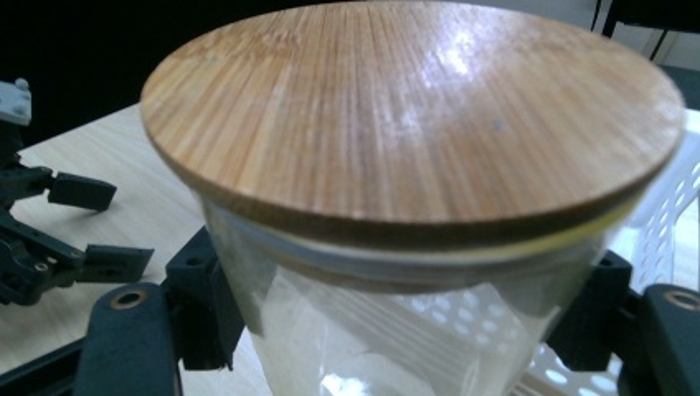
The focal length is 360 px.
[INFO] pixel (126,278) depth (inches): 8.9
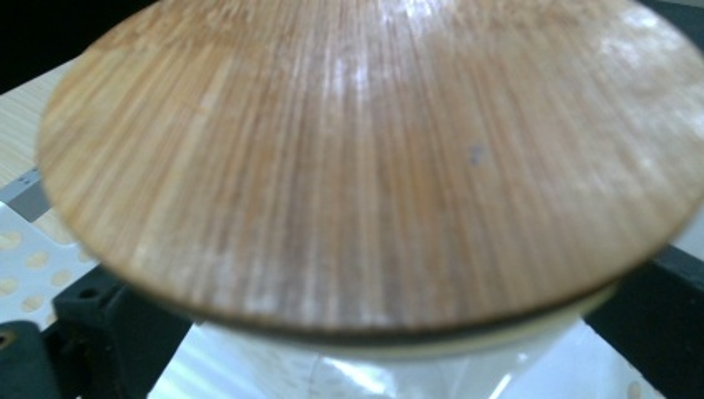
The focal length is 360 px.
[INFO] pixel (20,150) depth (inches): 11.4
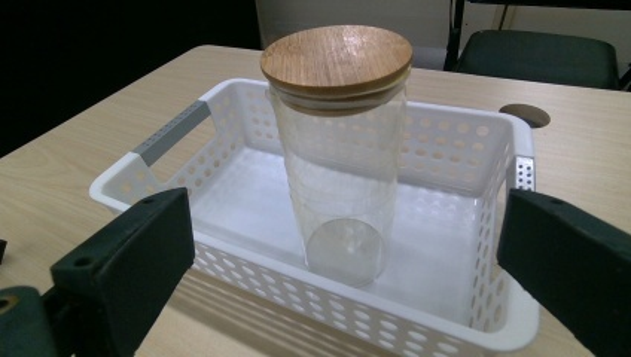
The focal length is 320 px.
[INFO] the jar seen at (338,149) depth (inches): 5.7
